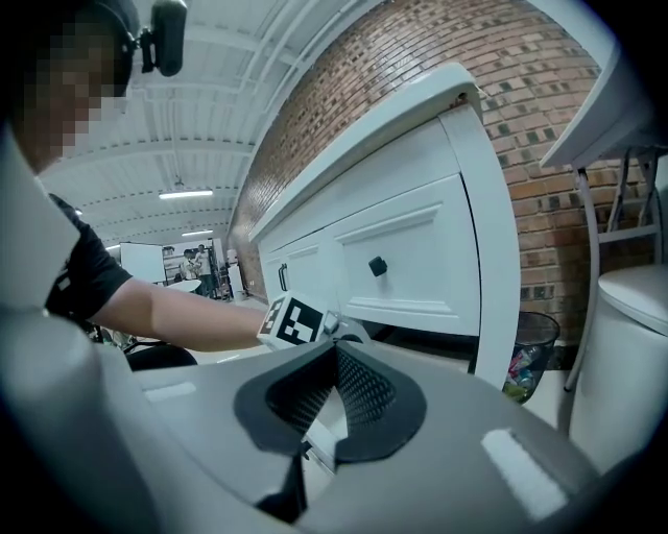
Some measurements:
Prompt: Is the spot at (x=452, y=271) nearer the camera than the spot at (x=240, y=246), or is it the reverse?
Response: The spot at (x=452, y=271) is closer.

Prompt: Along the viewing direction, how far away is the spot at (x=199, y=242)? [millimeters] No need to be exact.
Response: It's 3575mm away.

Prompt: Verify: the spot at (x=366, y=219) has smaller depth from the camera than the spot at (x=228, y=209).
Response: yes

Prompt: camera distance: the spot at (x=409, y=150) less than the spot at (x=358, y=313)?
Response: yes

